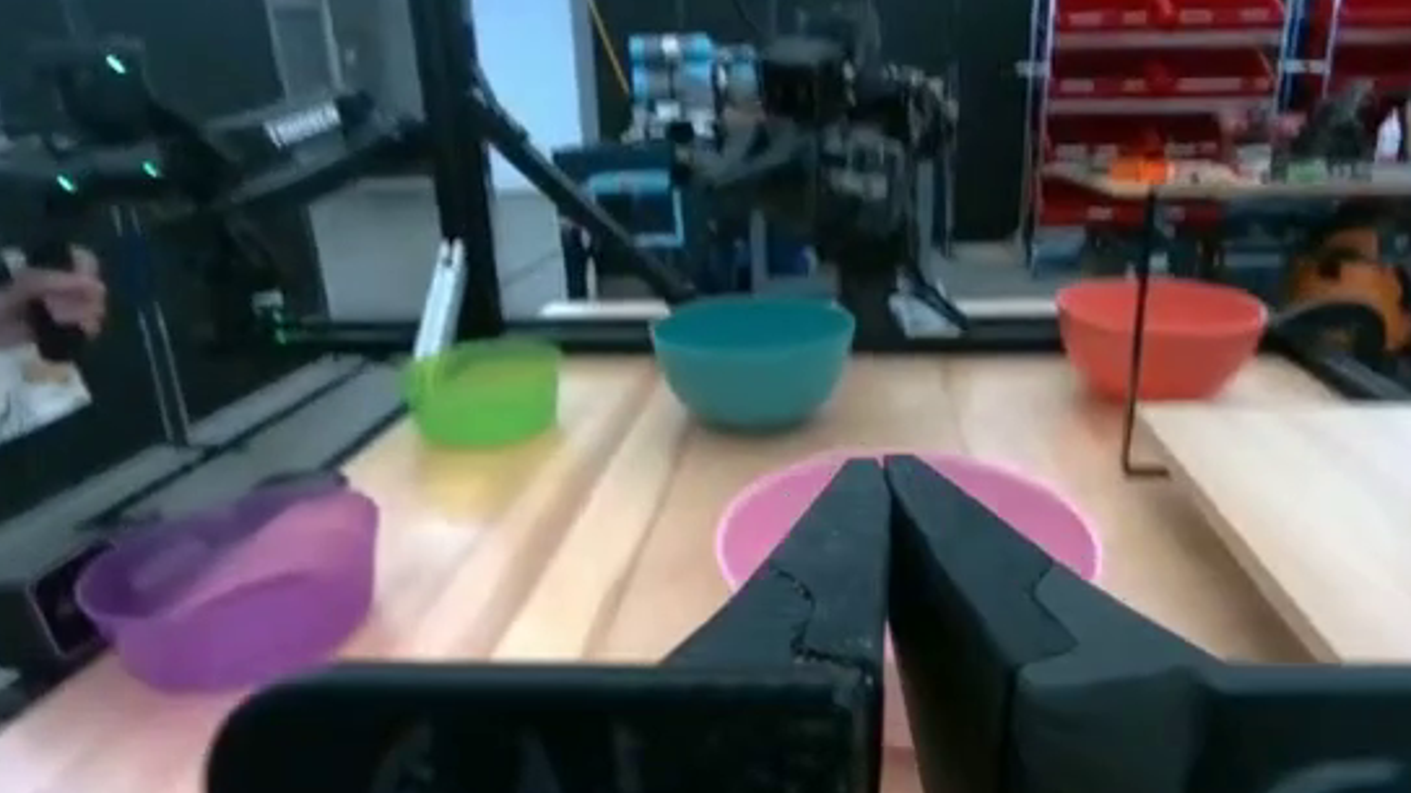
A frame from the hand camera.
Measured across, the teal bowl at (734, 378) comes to 13 centimeters.
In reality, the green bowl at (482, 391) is 11 centimeters wide.
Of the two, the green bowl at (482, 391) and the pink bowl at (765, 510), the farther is the green bowl.
